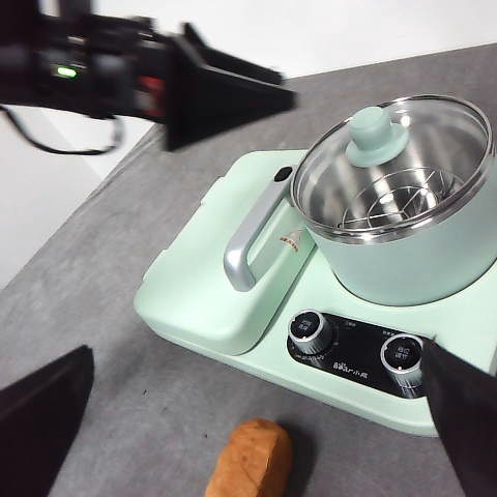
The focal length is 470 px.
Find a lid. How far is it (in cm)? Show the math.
Location: (401, 165)
Endpoints: (294, 202), (491, 136)
Size in pixels = sqrt((491 - 294)^2 + (202 - 136)^2) = 208 px
Physical size: about 15.3 cm
Distance from the camera = focal length * physical size / size in pixels = 470 * 15.3 / 208 = 34.6 cm
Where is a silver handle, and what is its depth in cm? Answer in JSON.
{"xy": [235, 258], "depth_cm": 42.3}
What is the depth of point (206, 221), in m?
0.553
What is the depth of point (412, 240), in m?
0.327
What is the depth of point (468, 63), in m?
0.670
